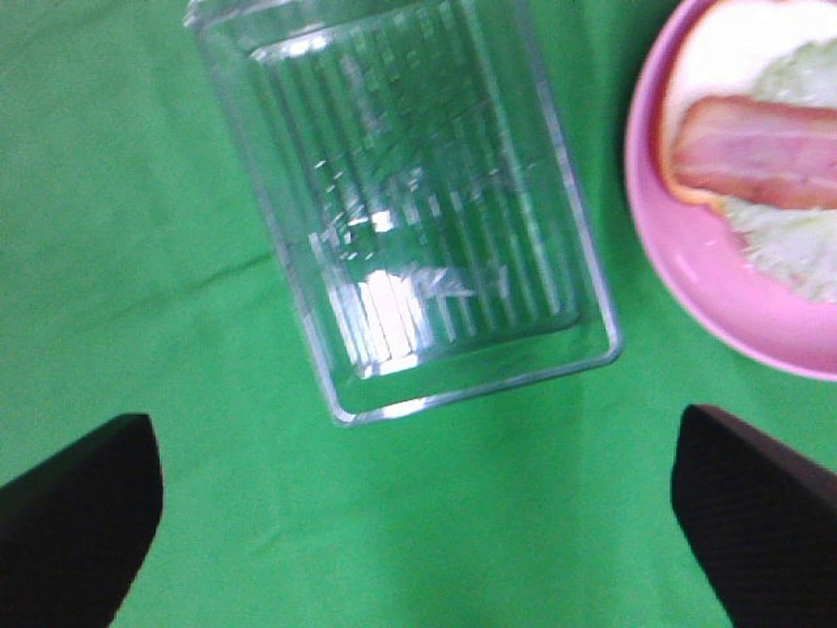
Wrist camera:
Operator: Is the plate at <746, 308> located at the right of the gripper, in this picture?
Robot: Yes
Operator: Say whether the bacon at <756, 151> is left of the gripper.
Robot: No
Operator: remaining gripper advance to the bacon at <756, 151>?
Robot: For the fingertips to be even with the bacon at <756, 151>, the arm must advance 17.8 cm.
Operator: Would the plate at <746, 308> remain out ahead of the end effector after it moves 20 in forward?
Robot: No
